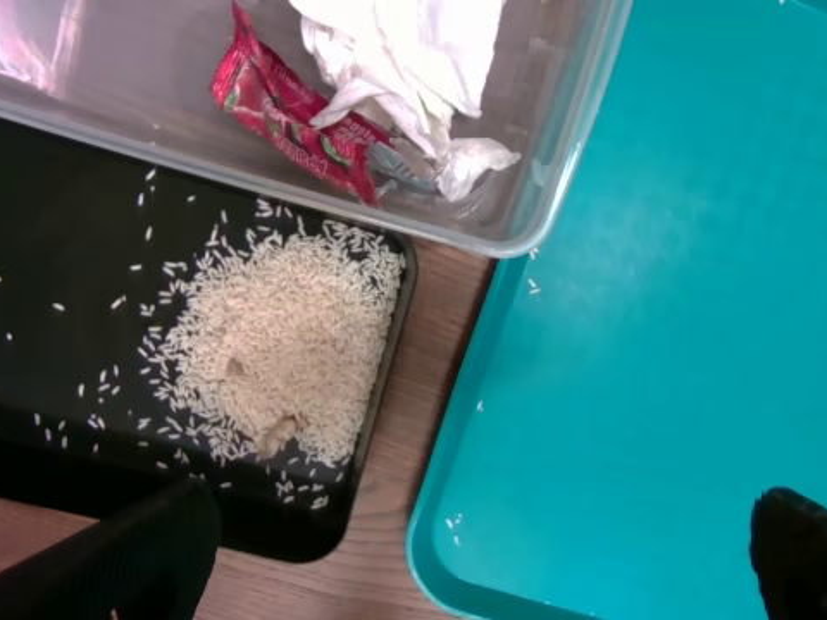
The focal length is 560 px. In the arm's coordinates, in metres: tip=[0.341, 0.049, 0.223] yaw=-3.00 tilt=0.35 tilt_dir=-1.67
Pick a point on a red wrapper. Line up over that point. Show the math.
Red wrapper: pixel (262, 93)
Going straight down, the gripper lands at: (453, 325)
Offset right in the picture ≈ -0.088 m
Offset up in the picture ≈ 0.113 m
Picture right, in the arm's axes = (cos(yaw), sin(yaw)) = (cos(-3.00), sin(-3.00)) = (-0.990, -0.141)
Picture up, in the arm's axes = (-sin(yaw), cos(yaw)) = (0.141, -0.990)
Move = offset right · picture right + offset up · picture up = -0.088 · (-0.990, -0.141) + 0.113 · (0.141, -0.990) = (0.103, -0.099) m
Goal = tip + move = (0.341, 0.049) + (0.103, -0.099) = (0.444, -0.050) m
Length of the move = √(0.103² + (-0.099)²) = 0.143 m
Lined up before moving (within 0.02 m)? 0.143 ≥ 0.02, so no
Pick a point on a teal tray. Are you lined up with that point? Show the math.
Teal tray: pixel (671, 381)
Going straight down, the gripper lands at: (453, 325)
Offset right in the picture ≈ 0.130 m
Offset up in the picture ≈ -0.034 m
Picture right, in the arm's axes = (cos(yaw), sin(yaw)) = (cos(-3.00), sin(-3.00)) = (-0.990, -0.141)
Picture up, in the arm's axes = (-sin(yaw), cos(yaw)) = (0.141, -0.990)
Move = offset right · picture right + offset up · picture up = 0.130 · (-0.990, -0.141) + (-0.034) · (0.141, -0.990) = (-0.133, 0.015) m
Goal = tip + move = (0.341, 0.049) + (-0.133, 0.015) = (0.208, 0.064) m
Length of the move = √((-0.133)² + 0.015²) = 0.134 m
Lined up (within 0.02 m)? 0.134 ≥ 0.02, so no
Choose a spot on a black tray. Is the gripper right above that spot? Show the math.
Black tray: pixel (40, 192)
Going straight down, the gripper lands at: (453, 325)
Offset right in the picture ≈ -0.220 m
Offset up in the picture ≈ 0.072 m
Picture right, in the arm's axes = (cos(yaw), sin(yaw)) = (cos(-3.00), sin(-3.00)) = (-0.990, -0.141)
Picture up, in the arm's axes = (-sin(yaw), cos(yaw)) = (0.141, -0.990)
Move = offset right · picture right + offset up · picture up = -0.220 · (-0.990, -0.141) + 0.072 · (0.141, -0.990) = (0.228, -0.040) m
Goal = tip + move = (0.341, 0.049) + (0.228, -0.040) = (0.569, 0.009) m
Length of the move = √(0.228² + (-0.040)²) = 0.231 m
Lined up (within 0.02 m)? 0.231 ≥ 0.02, so no
